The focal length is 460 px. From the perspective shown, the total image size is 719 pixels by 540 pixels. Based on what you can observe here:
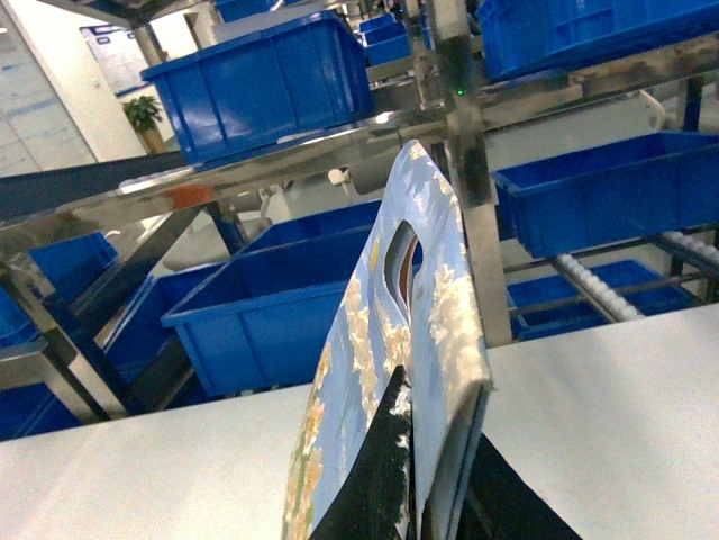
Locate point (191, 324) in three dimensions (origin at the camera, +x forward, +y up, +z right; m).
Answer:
(0.772, -0.073, -0.304)

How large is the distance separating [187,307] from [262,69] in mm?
444

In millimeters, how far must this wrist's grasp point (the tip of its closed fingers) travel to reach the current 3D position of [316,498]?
76

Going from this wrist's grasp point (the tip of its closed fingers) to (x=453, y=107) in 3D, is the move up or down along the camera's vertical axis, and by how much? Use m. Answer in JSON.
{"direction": "up", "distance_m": 0.212}

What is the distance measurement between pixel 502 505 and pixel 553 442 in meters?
0.518

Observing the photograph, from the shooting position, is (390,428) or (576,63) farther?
(576,63)

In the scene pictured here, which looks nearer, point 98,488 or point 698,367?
point 698,367

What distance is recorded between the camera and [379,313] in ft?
0.462

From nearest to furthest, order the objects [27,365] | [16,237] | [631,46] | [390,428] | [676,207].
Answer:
[390,428], [631,46], [16,237], [27,365], [676,207]

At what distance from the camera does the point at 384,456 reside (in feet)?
0.232

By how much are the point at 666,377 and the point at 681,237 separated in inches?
23.62

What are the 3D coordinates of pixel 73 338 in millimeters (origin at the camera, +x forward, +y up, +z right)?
(715, -89, -470)

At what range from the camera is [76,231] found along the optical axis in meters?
0.601

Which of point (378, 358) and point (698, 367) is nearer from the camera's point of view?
point (378, 358)

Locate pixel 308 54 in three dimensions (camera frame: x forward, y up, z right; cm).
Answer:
(75.3, 37.9, -10.3)

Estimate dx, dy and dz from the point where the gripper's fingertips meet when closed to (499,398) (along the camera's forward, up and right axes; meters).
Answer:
(0.486, -0.129, 0.158)

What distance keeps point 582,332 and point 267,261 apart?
0.695 m

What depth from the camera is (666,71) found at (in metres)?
0.470

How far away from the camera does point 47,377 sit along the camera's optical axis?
2.486 feet

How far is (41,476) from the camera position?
698 mm

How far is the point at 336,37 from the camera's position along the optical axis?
2.455 feet

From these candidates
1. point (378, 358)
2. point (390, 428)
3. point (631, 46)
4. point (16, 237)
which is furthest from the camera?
point (16, 237)

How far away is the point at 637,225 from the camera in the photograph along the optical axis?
3.301ft

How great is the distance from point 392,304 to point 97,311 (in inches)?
34.00

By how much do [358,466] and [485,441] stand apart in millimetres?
21

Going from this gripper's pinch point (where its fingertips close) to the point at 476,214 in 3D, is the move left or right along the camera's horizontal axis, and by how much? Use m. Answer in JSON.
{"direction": "right", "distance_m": 0.122}

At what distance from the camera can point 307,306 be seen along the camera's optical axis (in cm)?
73.1
